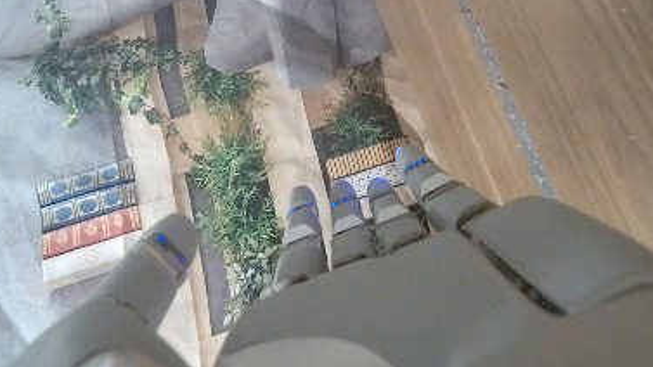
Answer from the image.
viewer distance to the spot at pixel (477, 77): 30 cm.
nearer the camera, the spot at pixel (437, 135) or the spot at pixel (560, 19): The spot at pixel (560, 19).
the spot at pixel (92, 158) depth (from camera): 57 cm.
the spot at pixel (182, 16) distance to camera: 60 cm.
